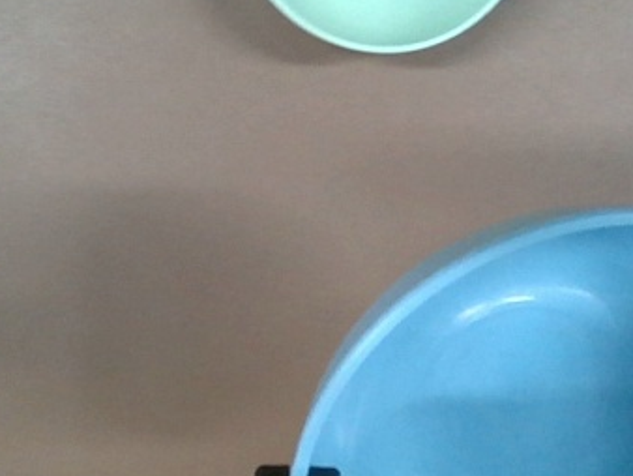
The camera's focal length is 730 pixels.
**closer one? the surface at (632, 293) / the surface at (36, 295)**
The surface at (632, 293) is in front.

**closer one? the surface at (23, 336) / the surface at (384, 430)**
The surface at (384, 430) is in front.

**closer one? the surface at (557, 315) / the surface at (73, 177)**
The surface at (557, 315) is in front.

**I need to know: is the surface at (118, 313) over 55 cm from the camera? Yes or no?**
no

